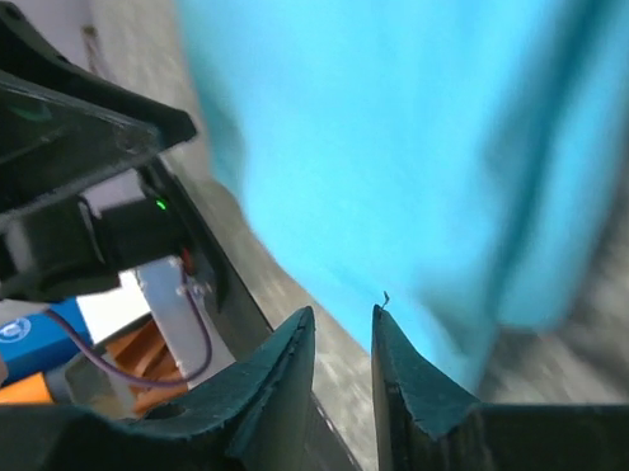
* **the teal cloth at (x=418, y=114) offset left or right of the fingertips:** right: 2.0 centimetres
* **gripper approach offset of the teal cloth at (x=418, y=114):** 3.0 centimetres
